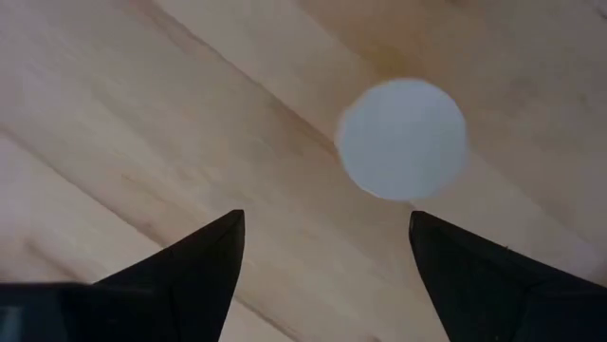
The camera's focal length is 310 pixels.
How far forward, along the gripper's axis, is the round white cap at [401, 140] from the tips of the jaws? 1.5 centimetres forward.
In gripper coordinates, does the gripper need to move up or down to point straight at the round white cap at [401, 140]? The gripper should go up.
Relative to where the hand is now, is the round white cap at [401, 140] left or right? For the round white cap at [401, 140], it's right.
